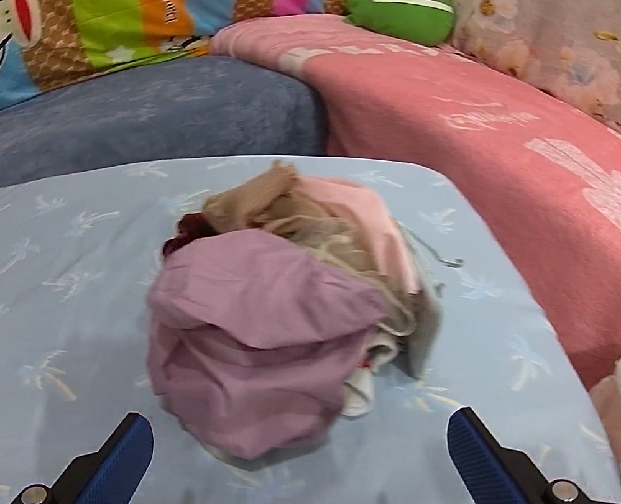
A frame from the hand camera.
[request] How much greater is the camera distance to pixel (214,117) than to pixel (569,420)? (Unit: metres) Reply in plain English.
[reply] From the viewpoint, pixel (214,117) is farther than pixel (569,420) by approximately 0.402 m.
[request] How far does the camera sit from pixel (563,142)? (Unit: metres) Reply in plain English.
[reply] Pixel (563,142) is at a depth of 0.538 m.
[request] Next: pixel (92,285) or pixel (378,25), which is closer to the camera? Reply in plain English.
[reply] Of the two, pixel (92,285) and pixel (378,25), the one nearest the camera is pixel (92,285).
